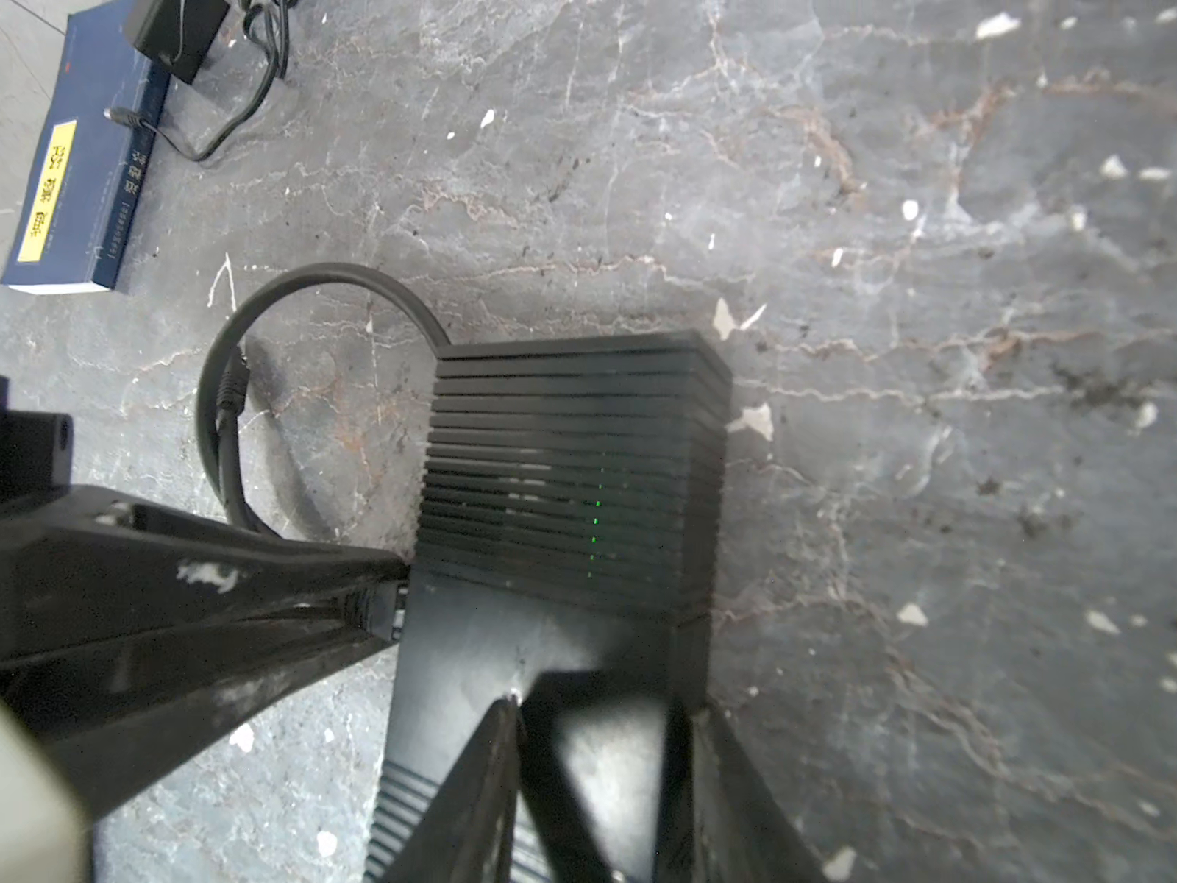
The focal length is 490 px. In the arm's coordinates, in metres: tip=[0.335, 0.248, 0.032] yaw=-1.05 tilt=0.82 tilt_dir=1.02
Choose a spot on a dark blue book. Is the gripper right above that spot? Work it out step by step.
Dark blue book: at (92, 154)
Going straight down, the gripper lands at: (599, 725)
Gap right in the image ≈ -0.352 m
Gap up in the image ≈ 0.262 m
Image right, in the arm's axes = (cos(yaw), sin(yaw)) = (cos(-1.05), sin(-1.05)) = (0.498, -0.867)
Image up, in the arm's axes = (-sin(yaw), cos(yaw)) = (0.867, 0.498)
Move = gap right × image right + gap up × image up = -0.352 × (0.498, -0.867) + 0.262 × (0.867, 0.498) = (0.052, 0.436) m
Goal = tip + move = (0.335, 0.248) + (0.052, 0.436) = (0.387, 0.684) m
Length of the move = √(0.052² + 0.436²) = 0.439 m
Lined up (within 0.02 m)? 0.439 ≥ 0.02, so no
